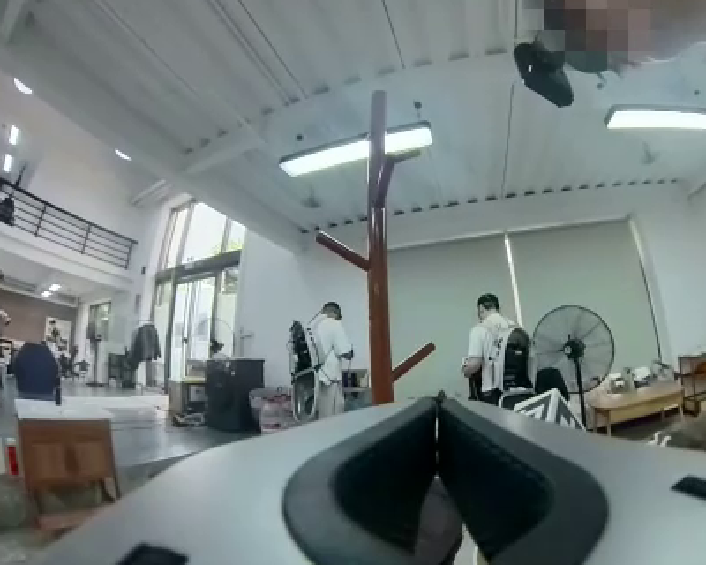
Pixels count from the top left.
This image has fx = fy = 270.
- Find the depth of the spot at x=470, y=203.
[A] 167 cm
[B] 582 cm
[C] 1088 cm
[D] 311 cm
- D
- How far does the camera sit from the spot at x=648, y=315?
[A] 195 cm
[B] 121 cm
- A
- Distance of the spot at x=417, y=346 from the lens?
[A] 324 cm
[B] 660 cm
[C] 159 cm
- A
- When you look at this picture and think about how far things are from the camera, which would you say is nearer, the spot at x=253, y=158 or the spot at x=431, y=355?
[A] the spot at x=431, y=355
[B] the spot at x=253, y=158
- B
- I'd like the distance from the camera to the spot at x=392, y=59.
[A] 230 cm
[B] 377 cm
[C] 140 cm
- C
